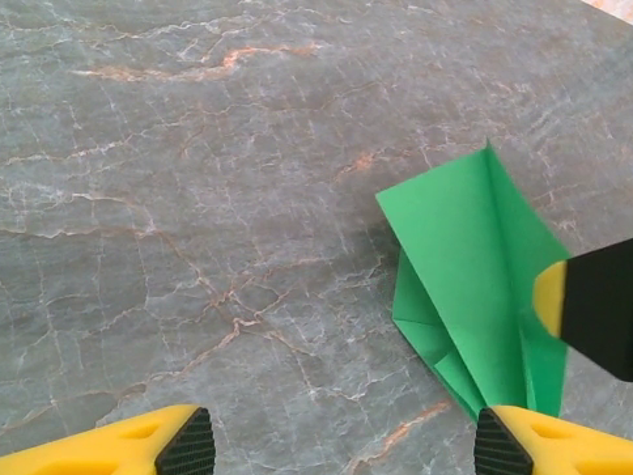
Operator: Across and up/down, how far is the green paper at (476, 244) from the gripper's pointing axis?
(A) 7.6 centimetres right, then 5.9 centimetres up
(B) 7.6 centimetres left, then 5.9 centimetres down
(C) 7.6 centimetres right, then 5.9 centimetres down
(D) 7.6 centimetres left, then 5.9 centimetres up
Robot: C
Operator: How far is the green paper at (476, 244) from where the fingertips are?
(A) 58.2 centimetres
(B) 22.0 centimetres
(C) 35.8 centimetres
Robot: B
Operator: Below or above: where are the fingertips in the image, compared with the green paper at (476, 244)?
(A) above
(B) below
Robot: B
